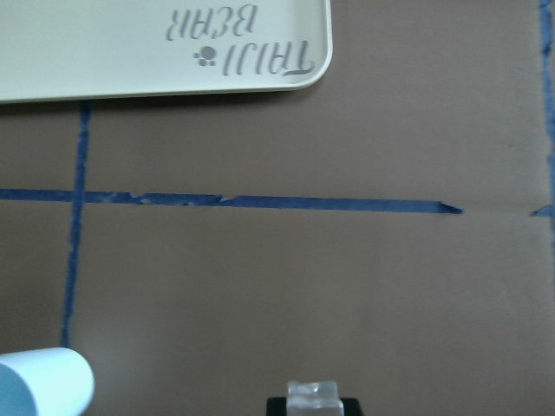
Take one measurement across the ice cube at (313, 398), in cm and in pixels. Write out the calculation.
Actual size ~ 2.1 cm
Edge pixels: (286, 398), (340, 398)
Size in pixels = 340 - 286 = 54 px
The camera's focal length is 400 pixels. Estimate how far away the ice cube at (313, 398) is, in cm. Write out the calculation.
Distance from the camera = focal length * actual size / size in pixels = 400 * 2.1 / 54 = 15.6 cm
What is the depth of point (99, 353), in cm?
32.8
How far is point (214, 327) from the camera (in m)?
0.324
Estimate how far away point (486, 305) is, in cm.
30.9
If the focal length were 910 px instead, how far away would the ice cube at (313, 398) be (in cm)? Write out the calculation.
Distance from the camera = focal length * actual size / size in pixels = 910 * 2.1 / 54 = 35.4 cm
